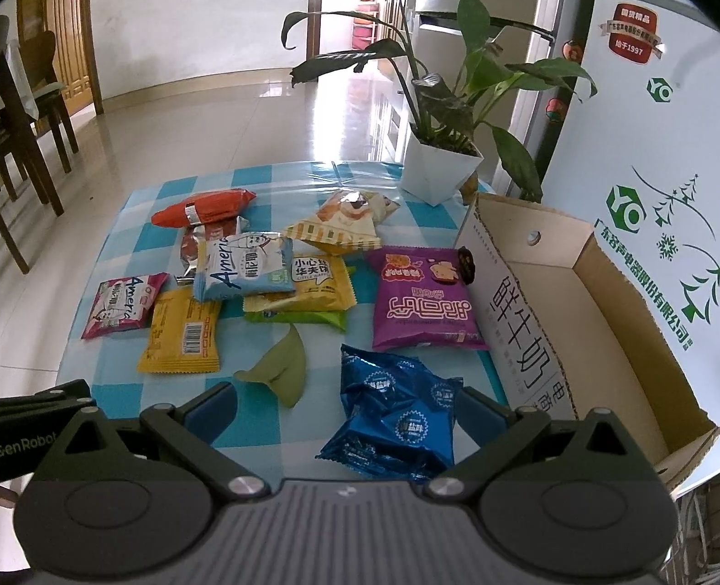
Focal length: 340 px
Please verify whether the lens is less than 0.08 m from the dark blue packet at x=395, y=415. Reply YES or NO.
NO.
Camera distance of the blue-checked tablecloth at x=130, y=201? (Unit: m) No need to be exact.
0.40 m.
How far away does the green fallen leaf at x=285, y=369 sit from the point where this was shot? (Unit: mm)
240 mm.
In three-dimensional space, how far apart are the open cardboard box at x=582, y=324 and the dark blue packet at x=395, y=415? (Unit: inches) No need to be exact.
10 in.
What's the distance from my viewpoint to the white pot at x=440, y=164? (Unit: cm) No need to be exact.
38 cm.
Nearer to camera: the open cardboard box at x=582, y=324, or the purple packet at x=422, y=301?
The purple packet.
